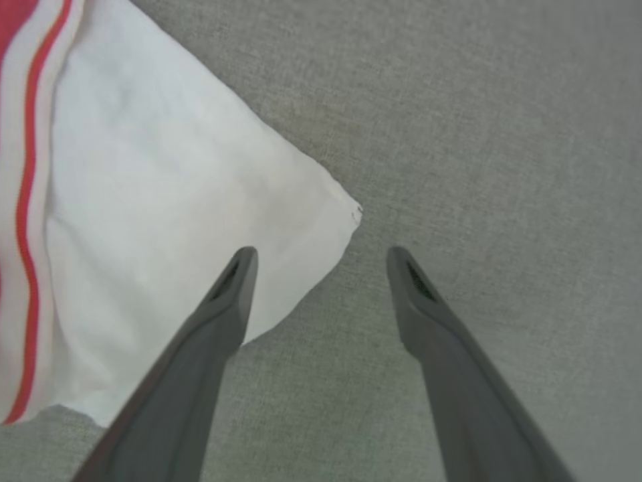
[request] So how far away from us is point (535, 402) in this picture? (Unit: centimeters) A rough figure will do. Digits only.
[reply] 18
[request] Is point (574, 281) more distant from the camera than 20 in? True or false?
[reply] false
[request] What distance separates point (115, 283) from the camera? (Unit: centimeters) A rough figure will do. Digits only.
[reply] 12
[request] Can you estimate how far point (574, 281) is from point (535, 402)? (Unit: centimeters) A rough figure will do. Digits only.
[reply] 7
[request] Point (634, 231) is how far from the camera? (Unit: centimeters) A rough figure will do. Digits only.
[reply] 18
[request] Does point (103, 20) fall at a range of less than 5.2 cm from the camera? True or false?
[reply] false
